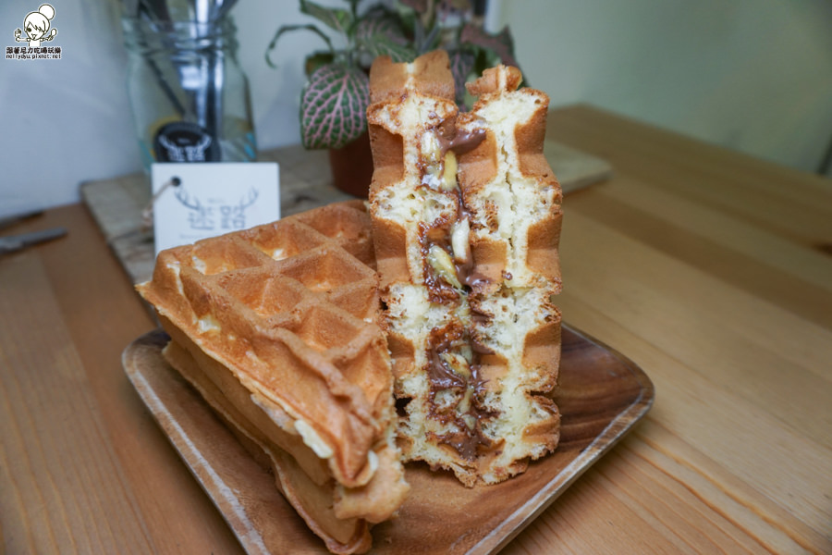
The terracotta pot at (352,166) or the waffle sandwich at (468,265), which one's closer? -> The waffle sandwich is the nearer one.
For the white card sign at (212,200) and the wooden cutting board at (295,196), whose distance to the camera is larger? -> I think the wooden cutting board.
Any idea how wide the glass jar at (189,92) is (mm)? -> That'd be about 89 mm.
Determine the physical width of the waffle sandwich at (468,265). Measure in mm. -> That'd be about 71 mm.
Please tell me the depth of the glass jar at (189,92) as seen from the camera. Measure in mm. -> I'd say 422 mm.
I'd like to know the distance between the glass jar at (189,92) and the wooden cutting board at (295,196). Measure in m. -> Roughly 0.092 m in a straight line.
